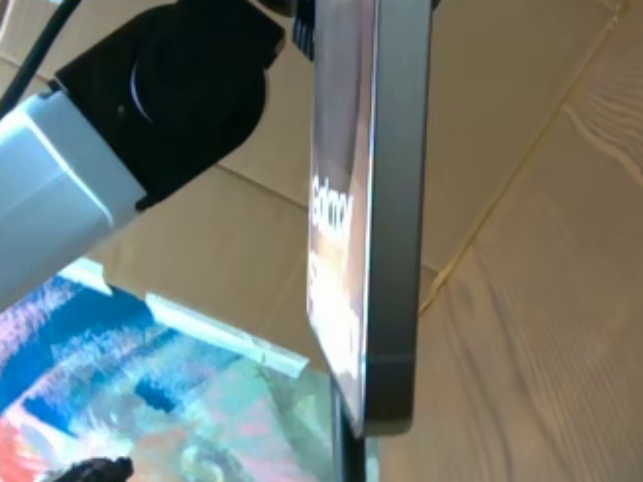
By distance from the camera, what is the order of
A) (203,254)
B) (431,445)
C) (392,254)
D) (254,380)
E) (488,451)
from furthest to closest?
(254,380), (203,254), (431,445), (488,451), (392,254)

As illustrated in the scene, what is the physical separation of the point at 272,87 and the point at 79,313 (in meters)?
0.42

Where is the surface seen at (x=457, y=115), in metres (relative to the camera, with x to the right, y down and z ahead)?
(0.164, -0.152, 0.759)

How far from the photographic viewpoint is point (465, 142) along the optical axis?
770 millimetres

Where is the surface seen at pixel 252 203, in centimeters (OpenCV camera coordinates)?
(-8.4, -4.7, 83.3)

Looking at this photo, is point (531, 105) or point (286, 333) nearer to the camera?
point (531, 105)

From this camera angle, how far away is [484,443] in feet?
1.78

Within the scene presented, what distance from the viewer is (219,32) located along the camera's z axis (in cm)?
23.7

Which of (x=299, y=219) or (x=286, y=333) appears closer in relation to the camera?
(x=299, y=219)

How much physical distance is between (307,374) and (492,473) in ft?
1.49

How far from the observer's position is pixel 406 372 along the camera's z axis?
0.09 m

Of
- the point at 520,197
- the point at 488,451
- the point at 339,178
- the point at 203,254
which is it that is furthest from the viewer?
the point at 203,254

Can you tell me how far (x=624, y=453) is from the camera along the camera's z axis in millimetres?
372

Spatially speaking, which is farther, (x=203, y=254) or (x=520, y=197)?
(x=203, y=254)

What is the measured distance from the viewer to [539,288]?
1.896 feet

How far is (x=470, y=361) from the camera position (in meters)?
0.65

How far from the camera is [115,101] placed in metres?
0.24

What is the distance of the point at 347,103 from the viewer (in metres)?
0.11

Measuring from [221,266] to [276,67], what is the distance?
0.886 feet

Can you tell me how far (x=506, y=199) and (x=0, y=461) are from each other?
85.0 cm

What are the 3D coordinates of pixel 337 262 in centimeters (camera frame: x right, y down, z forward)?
(0.3, 0.4, 11.8)

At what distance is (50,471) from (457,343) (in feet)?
2.28
